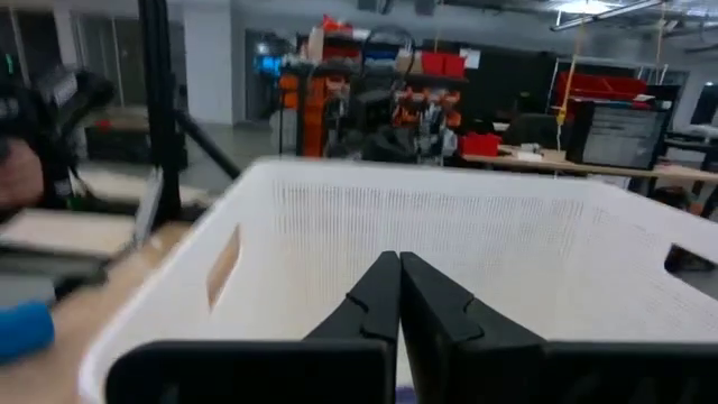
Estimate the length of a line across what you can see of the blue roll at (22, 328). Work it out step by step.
Actual size ≈ 5.0 cm
Opposite edges: (17, 307), (29, 352)
Size in the image = √((29 − 17)² + (352 − 307)²) = 47 px
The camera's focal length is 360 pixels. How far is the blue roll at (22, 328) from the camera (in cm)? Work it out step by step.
Depth = focal length × actual size / size in the image = 360 × 5.0 / 47 = 38.3 cm
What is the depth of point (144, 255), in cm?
60.0
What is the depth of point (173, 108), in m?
0.653
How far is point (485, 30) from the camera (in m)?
4.460
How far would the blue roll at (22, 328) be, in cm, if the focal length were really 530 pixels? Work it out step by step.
Depth = focal length × actual size / size in the image = 530 × 5.0 / 47 = 56.4 cm
